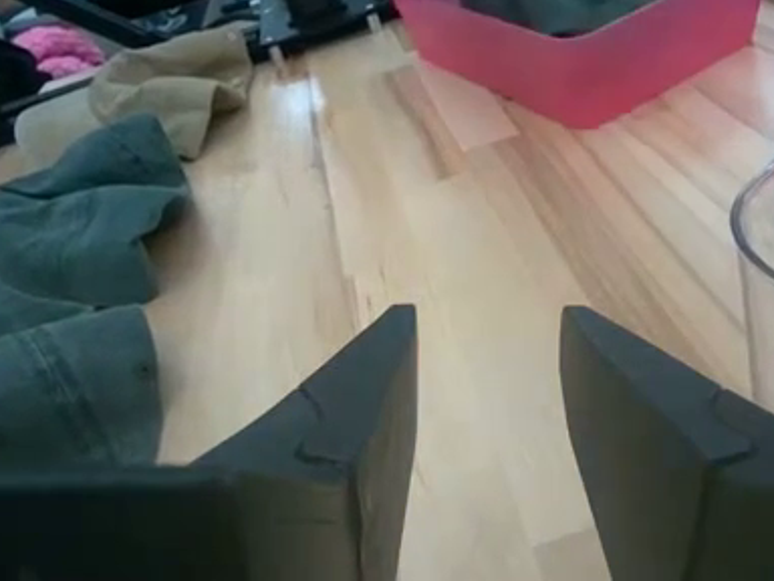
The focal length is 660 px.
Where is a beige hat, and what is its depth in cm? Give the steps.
Position in the image: (166, 93)
Edges: (19, 143), (250, 79)
Size in pixels = √((250 − 19)² + (143 − 79)²) = 240 px
Physical size ≈ 20.7 cm
Distance from the camera = focal length × physical size ÷ size in pixels = 660 × 20.7 ÷ 240 = 56.9 cm
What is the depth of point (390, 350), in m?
0.086
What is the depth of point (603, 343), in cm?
8.9
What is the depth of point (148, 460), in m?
0.291
